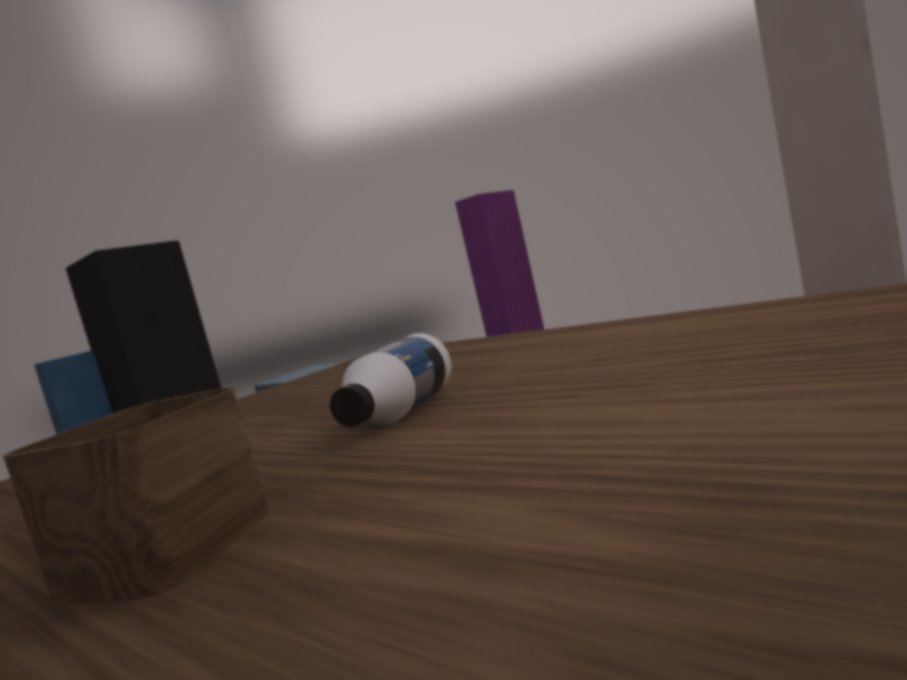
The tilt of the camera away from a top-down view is 83°.
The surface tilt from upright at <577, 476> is 90°.
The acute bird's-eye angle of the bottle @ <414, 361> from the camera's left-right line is 70°.
